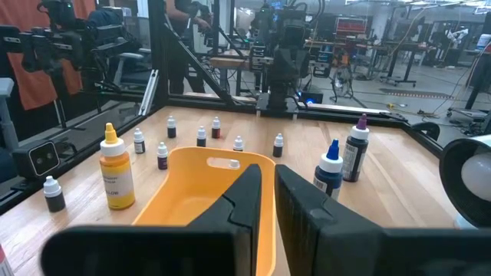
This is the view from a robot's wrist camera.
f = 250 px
Where along the depth axis is the white cap at pixel x=51, y=185, counting from the camera? (in centimetres) Tell me briefly. Answer: It's 31.7 centimetres away.
Which has the larger distance to the camera, the yellow-capped bottle at pixel x=115, y=158 or the larger purple-tipped bottle at pixel x=357, y=141? Tell me briefly. Answer: The larger purple-tipped bottle is more distant.
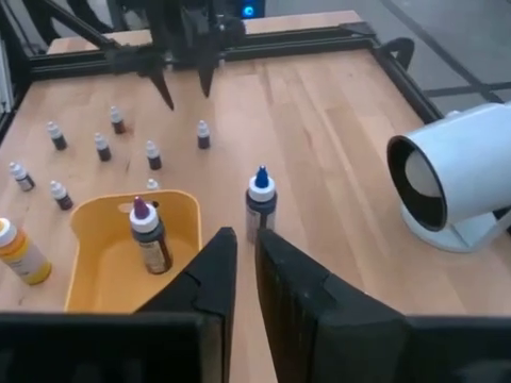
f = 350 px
Where along the depth axis is the yellow-capped bottle at pixel x=13, y=246, counting from the camera? (in centimetres) Tell me briefly. Answer: It's 36.1 centimetres away.
Which has the larger distance to the camera, the white cap at pixel x=152, y=149 or the larger purple-tipped bottle at pixel x=145, y=219? Tell me briefly. Answer: The white cap is more distant.
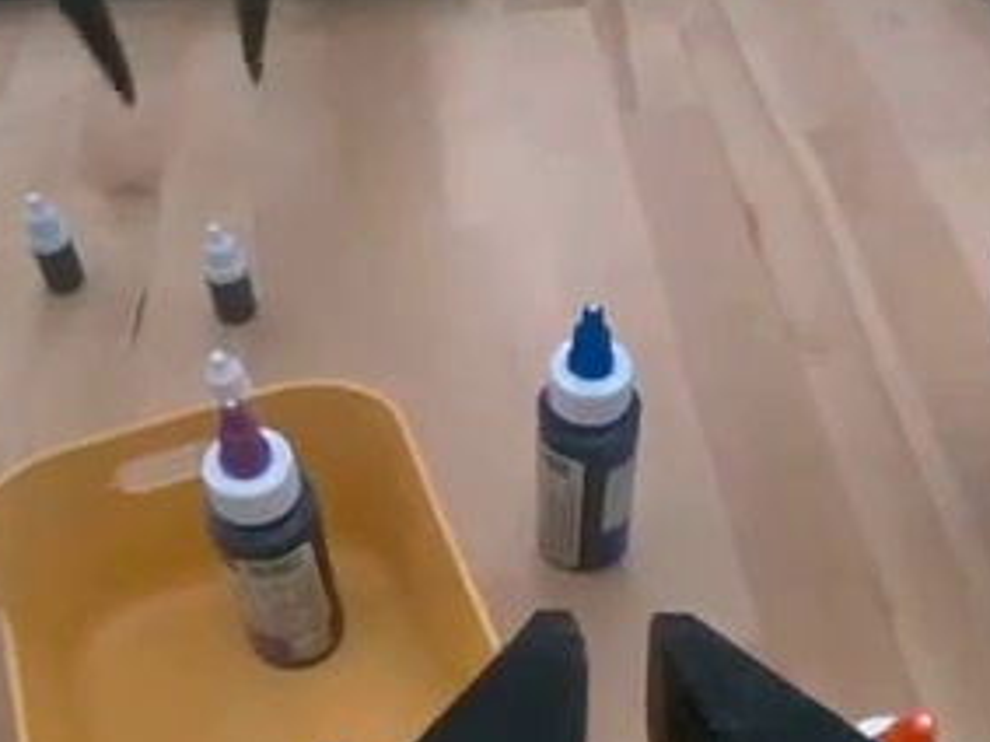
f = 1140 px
Where along the depth axis is the blue-topped bottle at pixel x=589, y=404, counting from the camera? (in centimetres) Tell me briefly. Answer: It's 36.1 centimetres away.
